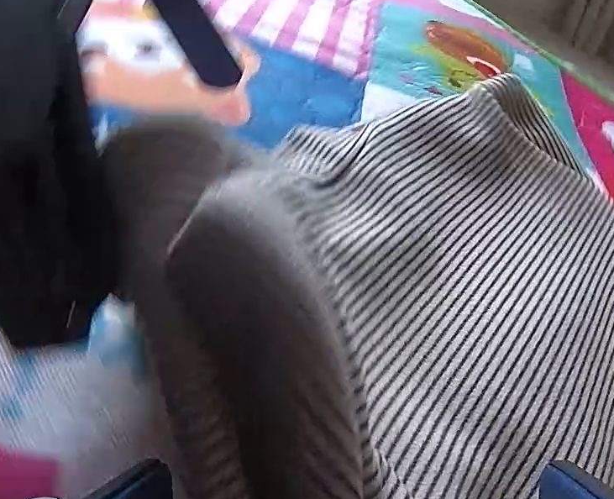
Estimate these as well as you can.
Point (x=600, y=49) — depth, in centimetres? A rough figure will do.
Its depth is about 145 cm.
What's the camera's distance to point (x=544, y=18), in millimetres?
Its depth is about 1477 mm.
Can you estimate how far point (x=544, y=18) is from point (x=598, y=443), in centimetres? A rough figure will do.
I'd say 153 cm.
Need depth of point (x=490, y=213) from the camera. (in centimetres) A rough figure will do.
Close to 27 cm.
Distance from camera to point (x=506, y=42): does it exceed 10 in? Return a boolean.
true
